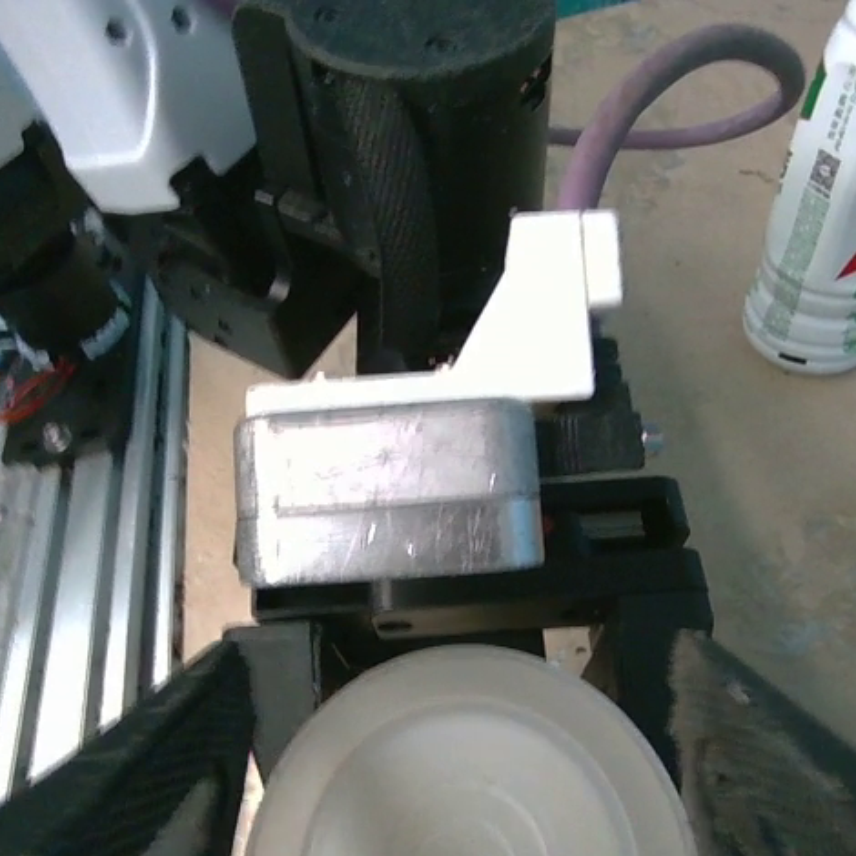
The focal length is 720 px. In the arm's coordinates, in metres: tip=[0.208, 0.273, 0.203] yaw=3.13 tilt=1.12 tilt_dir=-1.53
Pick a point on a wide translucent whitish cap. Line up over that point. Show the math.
Wide translucent whitish cap: pixel (461, 760)
Where the gripper would land: (466, 684)
Offset right in the picture ≈ -0.001 m
Offset up in the picture ≈ -0.010 m
Picture right, in the arm's axes = (cos(yaw), sin(yaw)) = (cos(3.13), sin(3.13)) = (-1.000, 0.012)
Picture up, in the arm's axes = (-sin(yaw), cos(yaw)) = (-0.012, -1.000)
Move = offset right * picture right + offset up * picture up = -0.001 * (-1.000, 0.012) + (-0.010) * (-0.012, -1.000) = (0.001, 0.010) m
Target = tip + move = (0.208, 0.273) + (0.001, 0.010) = (0.209, 0.283) m
Distance to move = sqrt(0.001^2 + 0.010^2) = 0.010 m
Lined up already (within 0.02 m)? 0.010 < 0.02, so yes
